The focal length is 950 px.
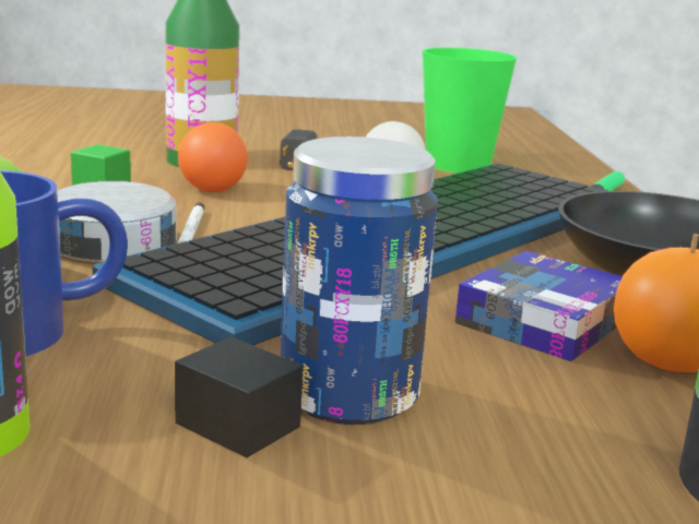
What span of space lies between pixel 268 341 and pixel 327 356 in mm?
103

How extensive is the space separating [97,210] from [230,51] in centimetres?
36.2

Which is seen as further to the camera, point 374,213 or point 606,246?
point 606,246

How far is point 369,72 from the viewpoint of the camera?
9.380 feet

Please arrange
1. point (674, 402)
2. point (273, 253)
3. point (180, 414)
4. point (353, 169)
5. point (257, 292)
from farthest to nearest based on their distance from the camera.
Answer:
1. point (273, 253)
2. point (257, 292)
3. point (674, 402)
4. point (180, 414)
5. point (353, 169)

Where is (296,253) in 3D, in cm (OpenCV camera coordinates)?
(-2.3, -0.4, 41.9)

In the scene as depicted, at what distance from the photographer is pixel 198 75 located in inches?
32.42

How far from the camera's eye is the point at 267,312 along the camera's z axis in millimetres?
520

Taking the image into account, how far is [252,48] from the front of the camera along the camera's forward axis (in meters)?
2.90

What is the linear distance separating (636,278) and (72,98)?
32.03 inches

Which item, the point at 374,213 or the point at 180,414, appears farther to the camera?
the point at 180,414

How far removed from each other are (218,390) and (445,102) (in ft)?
1.73

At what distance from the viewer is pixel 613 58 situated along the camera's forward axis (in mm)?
2712

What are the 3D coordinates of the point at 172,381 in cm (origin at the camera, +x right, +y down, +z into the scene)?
(-8.8, 5.9, 46.8)

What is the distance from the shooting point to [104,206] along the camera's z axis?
50.9 cm

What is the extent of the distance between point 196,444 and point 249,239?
232mm

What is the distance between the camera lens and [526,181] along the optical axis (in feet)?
2.67

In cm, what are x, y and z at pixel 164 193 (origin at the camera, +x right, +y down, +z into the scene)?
(-12.7, -4.7, 65.1)

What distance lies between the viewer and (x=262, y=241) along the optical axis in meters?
0.63

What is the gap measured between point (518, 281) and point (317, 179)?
0.20m

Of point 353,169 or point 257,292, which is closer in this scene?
point 353,169

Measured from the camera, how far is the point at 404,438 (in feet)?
1.41

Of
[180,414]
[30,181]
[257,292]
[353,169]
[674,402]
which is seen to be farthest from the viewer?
[257,292]
